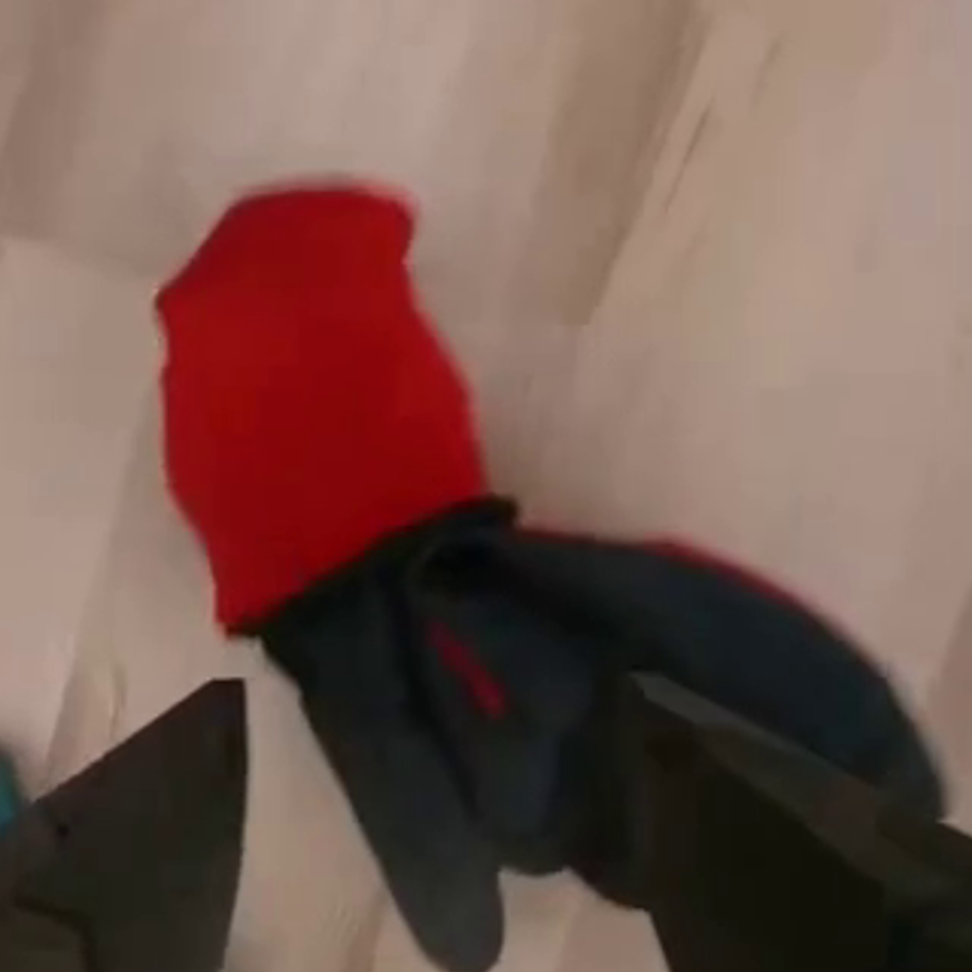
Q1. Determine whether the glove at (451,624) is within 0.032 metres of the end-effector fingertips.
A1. No

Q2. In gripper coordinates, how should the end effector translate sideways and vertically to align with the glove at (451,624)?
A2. Right: 0.010 metres / down: 0.023 metres

